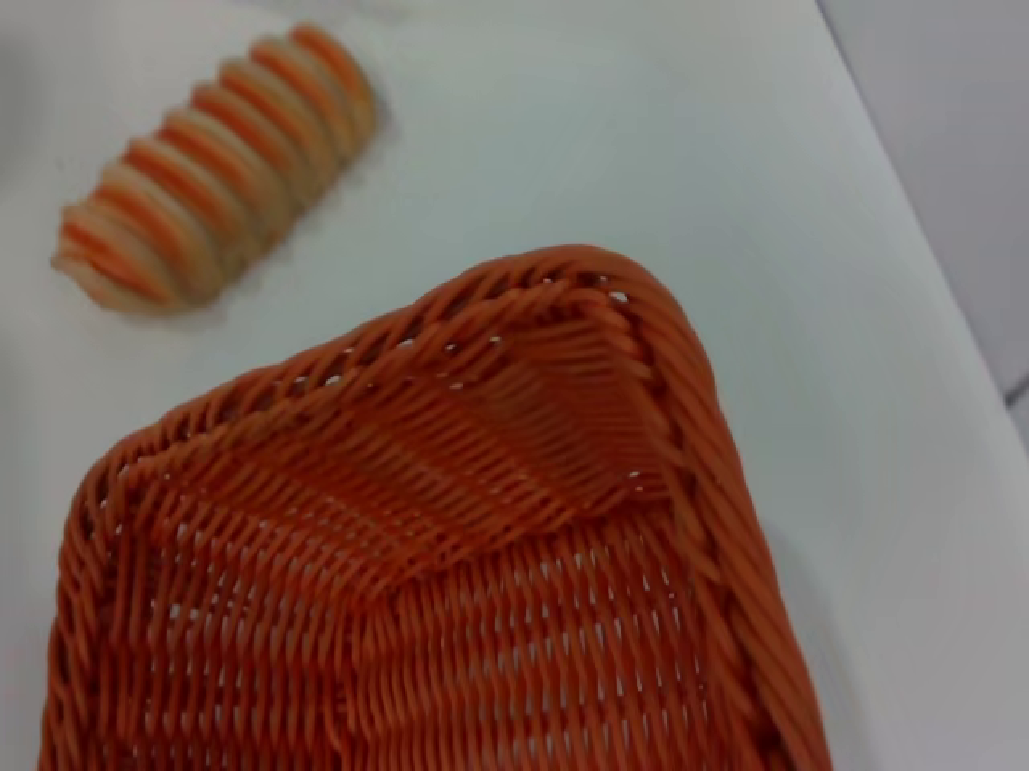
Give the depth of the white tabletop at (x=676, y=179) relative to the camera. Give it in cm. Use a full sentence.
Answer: Measured from the camera, the white tabletop at (x=676, y=179) is 42.0 cm away.
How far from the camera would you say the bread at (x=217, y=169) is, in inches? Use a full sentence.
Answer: Relative to the camera, the bread at (x=217, y=169) sits at a depth of 14.4 in.
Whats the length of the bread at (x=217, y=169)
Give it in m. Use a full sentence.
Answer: The real-world length of the bread at (x=217, y=169) comes to approximately 0.138 m.
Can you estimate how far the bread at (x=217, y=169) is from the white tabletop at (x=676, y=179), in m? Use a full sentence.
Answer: A string stretched from the white tabletop at (x=676, y=179) to the bread at (x=217, y=169) would measure 0.188 m.
